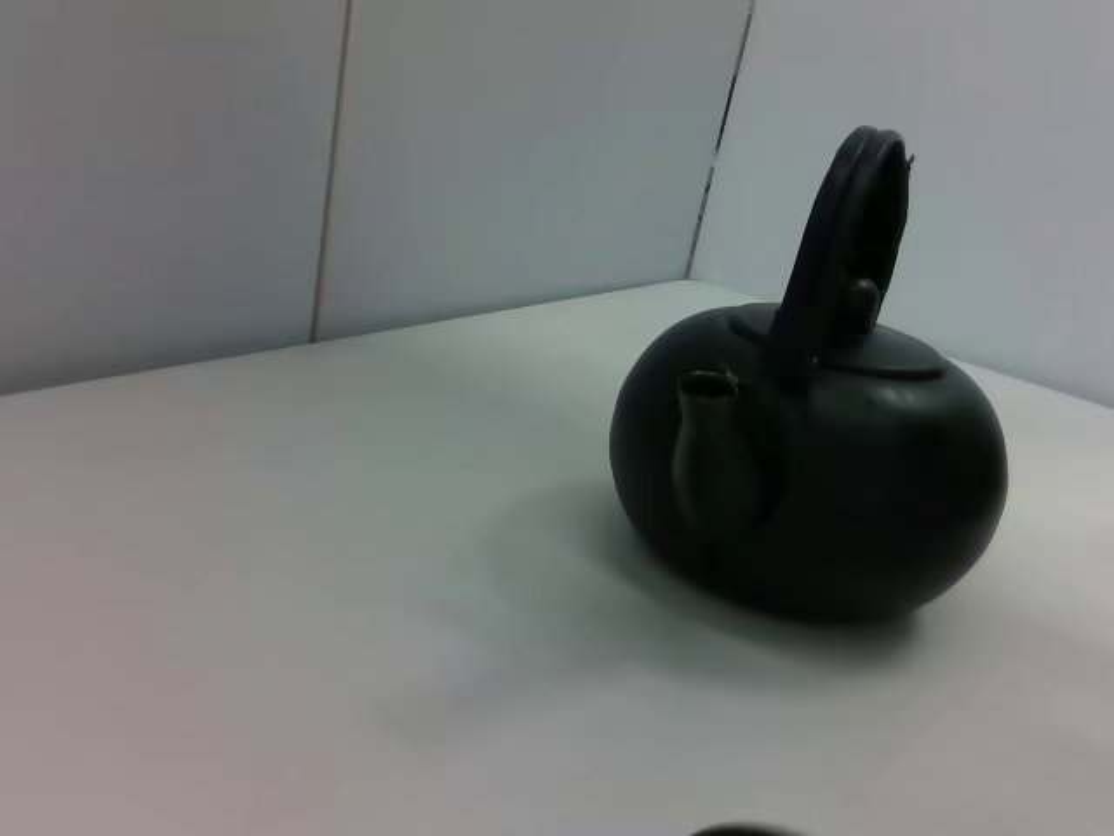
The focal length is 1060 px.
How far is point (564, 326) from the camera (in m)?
0.656
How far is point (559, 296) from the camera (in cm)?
71.8
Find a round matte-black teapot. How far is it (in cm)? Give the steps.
Location: (808, 486)
Edges: (737, 307), (987, 544)
Size in the image = √((987 − 737)² + (544 − 307)²) = 344 px
True size ≈ 11.4 cm
Depth = focal length × true size ÷ size in the image = 1060 × 11.4 ÷ 344 = 35.1 cm
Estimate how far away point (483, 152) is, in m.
0.598
